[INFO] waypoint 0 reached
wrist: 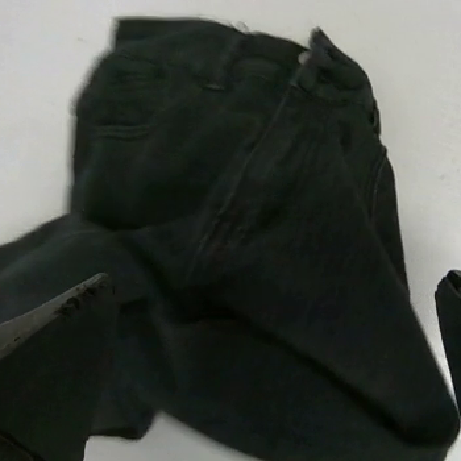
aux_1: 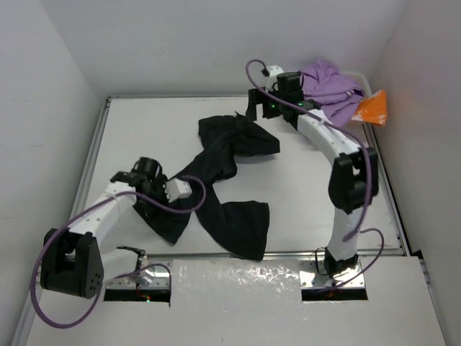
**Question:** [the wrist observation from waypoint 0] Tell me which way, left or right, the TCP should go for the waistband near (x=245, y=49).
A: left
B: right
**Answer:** A

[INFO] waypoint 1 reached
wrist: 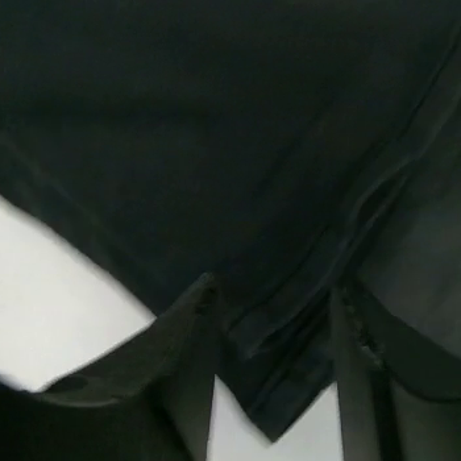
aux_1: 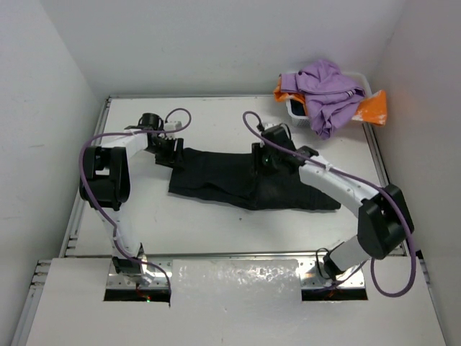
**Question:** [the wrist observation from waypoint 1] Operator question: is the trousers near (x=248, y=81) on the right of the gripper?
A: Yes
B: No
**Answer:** B

